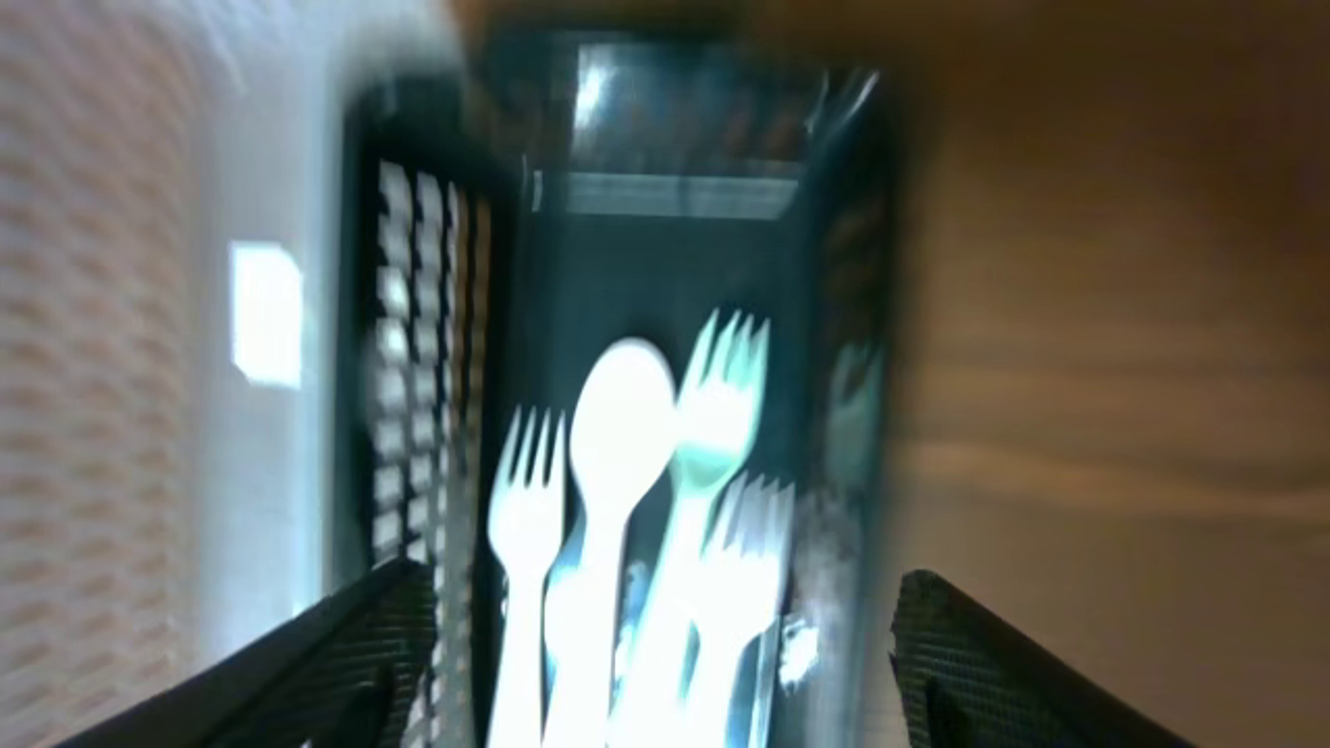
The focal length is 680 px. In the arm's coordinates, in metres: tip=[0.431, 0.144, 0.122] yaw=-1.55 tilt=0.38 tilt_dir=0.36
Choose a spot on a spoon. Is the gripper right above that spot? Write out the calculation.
Spoon: at (626, 429)
Going straight down, the gripper lands at: (711, 449)
Error right in the image ≈ -0.027 m
Error up in the image ≈ 0.007 m
Image right, in the arm's axes = (cos(yaw), sin(yaw)) = (cos(-1.55), sin(-1.55)) = (0.021, -1.000)
Image up, in the arm's axes = (-sin(yaw), cos(yaw)) = (1.000, 0.021)
Move = error right * image right + error up * image up = -0.027 * (0.021, -1.000) + 0.007 * (1.000, 0.021) = (0.006, 0.027) m
New position = tip + move = (0.431, 0.144) + (0.006, 0.027) = (0.437, 0.171) m
Length of the move = sqrt(0.006^2 + 0.027^2) = 0.028 m
Lined up (within 0.02 m)? 0.028 >= 0.02, so no
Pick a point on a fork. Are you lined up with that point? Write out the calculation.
Fork: at (736, 591)
Going straight down, the gripper lands at: (711, 449)
Error right in the image ≈ 0.009 m
Error up in the image ≈ -0.047 m
Image right, in the arm's axes = (cos(yaw), sin(yaw)) = (cos(-1.55), sin(-1.55)) = (0.021, -1.000)
Image up, in the arm's axes = (-sin(yaw), cos(yaw)) = (1.000, 0.021)
Move = error right * image right + error up * image up = 0.009 * (0.021, -1.000) + (-0.047) * (1.000, 0.021) = (-0.047, -0.010) m
New position = tip + move = (0.431, 0.144) + (-0.047, -0.010) = (0.384, 0.134) m
Length of the move = sqrt((-0.047)^2 + (-0.010)^2) = 0.048 m
Lined up (within 0.02 m)? 0.048 >= 0.02, so no
